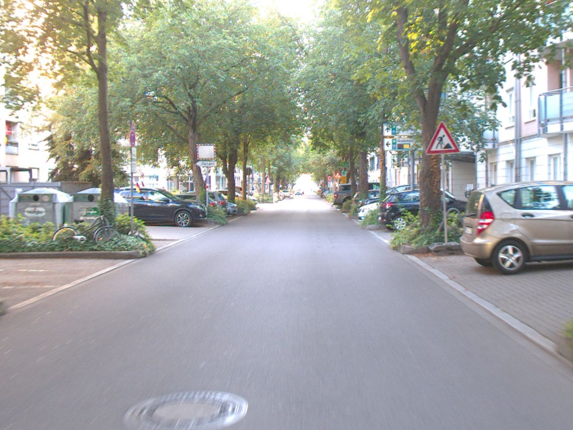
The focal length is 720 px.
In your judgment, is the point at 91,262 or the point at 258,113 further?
the point at 258,113

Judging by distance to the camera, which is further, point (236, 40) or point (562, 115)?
point (236, 40)

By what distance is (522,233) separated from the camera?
12.8m

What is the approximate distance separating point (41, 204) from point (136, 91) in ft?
31.9

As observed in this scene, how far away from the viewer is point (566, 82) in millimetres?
24620

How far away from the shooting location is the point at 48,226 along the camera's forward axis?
61.3 ft

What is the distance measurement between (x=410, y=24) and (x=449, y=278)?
612 centimetres

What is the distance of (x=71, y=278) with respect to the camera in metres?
14.1

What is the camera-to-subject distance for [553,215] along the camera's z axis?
12.8 metres

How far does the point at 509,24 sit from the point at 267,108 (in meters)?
26.2

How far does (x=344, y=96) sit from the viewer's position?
2912 centimetres

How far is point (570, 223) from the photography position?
12.8 metres

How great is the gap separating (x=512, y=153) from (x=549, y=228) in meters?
19.8

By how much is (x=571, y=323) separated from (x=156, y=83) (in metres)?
25.0

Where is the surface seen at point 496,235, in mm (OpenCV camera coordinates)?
(3781, 359, 12857)

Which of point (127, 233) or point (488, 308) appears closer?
point (488, 308)

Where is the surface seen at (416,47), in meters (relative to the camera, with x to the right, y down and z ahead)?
(3.00, -3.70, 16.50)

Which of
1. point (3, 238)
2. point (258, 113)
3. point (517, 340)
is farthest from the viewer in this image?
point (258, 113)

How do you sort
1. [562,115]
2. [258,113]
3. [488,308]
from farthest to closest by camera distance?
[258,113], [562,115], [488,308]

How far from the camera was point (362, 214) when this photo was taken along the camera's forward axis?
3327cm

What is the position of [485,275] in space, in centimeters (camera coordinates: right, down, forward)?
(363, 105, 1305)

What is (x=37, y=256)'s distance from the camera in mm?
17765

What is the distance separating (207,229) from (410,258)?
15.7m
